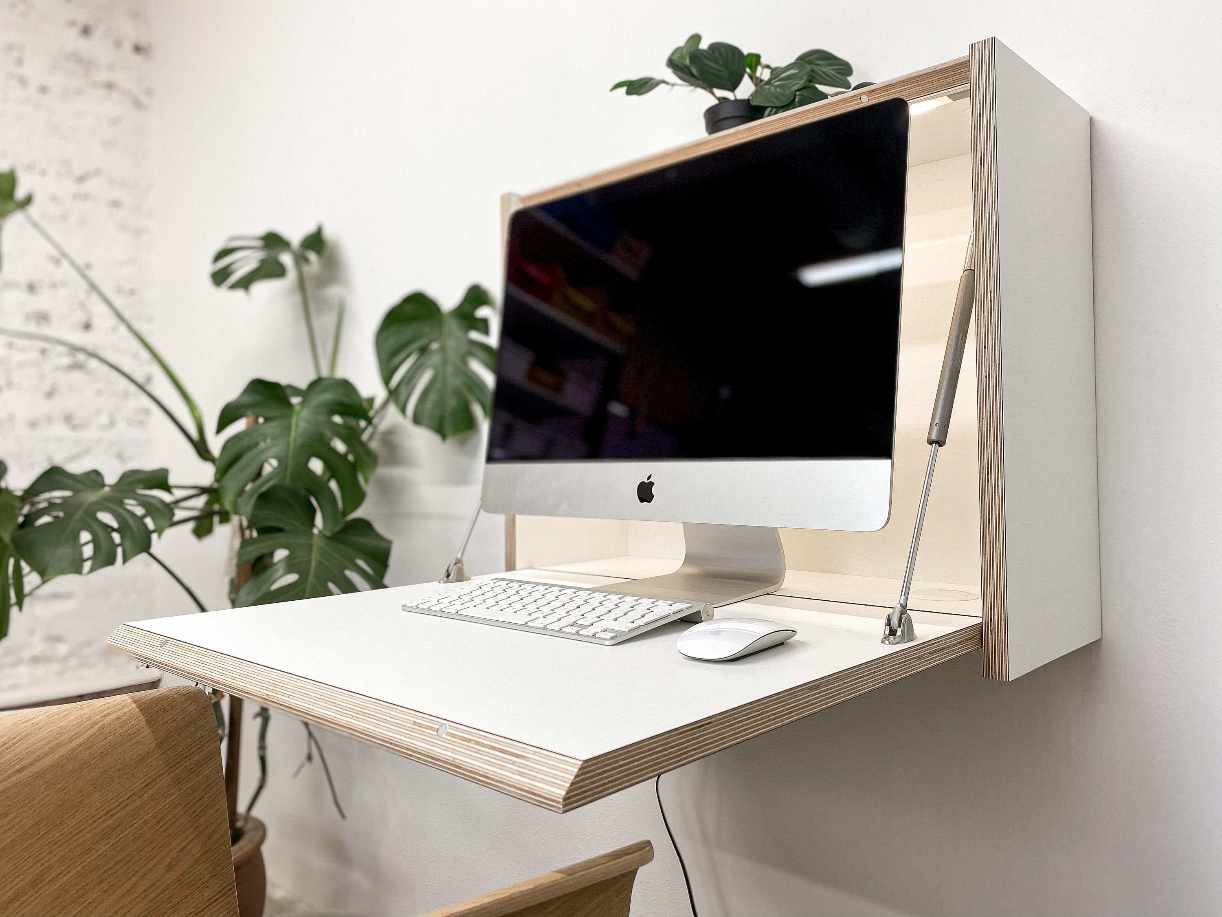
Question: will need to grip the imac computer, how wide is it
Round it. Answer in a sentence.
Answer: The real-world width of the imac computer is close to 49 cm.

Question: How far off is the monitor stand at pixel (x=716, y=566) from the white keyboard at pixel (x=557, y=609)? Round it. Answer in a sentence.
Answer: The 3D distance between the white keyboard at pixel (x=557, y=609) and the monitor stand at pixel (x=716, y=566) comes to 22 cm.

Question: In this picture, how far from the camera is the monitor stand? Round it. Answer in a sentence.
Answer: From the lens, the monitor stand is about 121 cm away.

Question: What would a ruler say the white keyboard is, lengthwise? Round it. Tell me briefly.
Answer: Physically, the white keyboard is about 26 cm in length.

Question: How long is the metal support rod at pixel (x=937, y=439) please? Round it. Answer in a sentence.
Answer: Measured along its longest side, the metal support rod at pixel (x=937, y=439) is about 35 cm.

